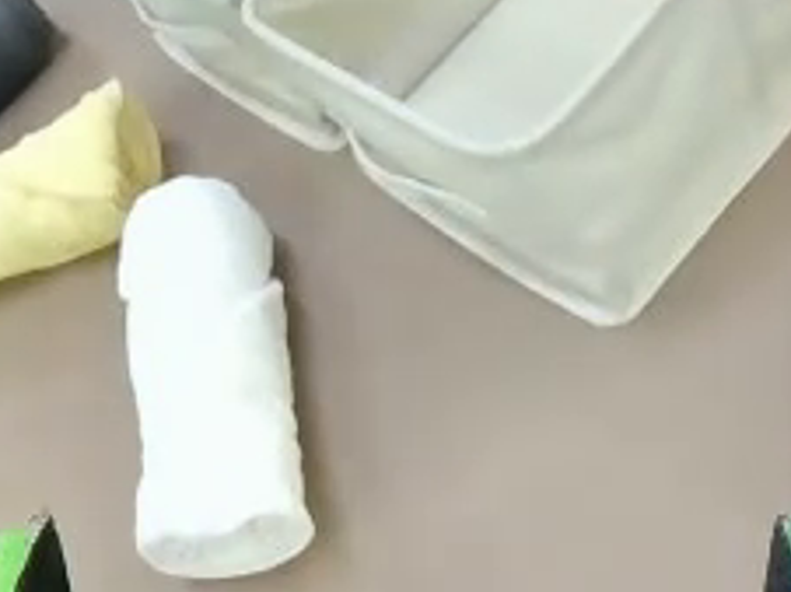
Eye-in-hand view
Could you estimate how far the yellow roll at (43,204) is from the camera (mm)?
Depth: 751 millimeters.
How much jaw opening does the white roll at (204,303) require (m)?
Probably around 0.077 meters.
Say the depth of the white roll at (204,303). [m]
Close to 0.638 meters.
